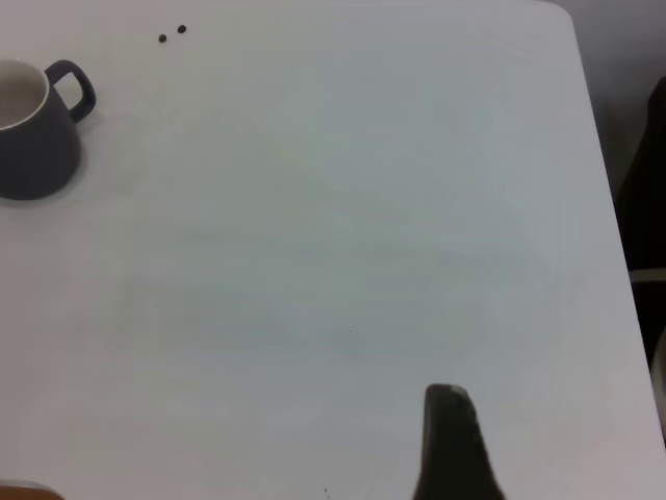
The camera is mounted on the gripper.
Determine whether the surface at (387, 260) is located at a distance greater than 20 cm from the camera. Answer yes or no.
yes
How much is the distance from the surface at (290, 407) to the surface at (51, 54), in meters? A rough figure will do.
approx. 0.42 m
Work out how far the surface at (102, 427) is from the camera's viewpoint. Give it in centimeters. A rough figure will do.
approx. 45 cm
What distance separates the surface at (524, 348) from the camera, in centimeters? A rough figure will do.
approx. 49 cm
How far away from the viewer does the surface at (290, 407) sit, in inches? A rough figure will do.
approx. 18 in
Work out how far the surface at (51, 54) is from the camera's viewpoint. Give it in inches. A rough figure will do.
approx. 24 in
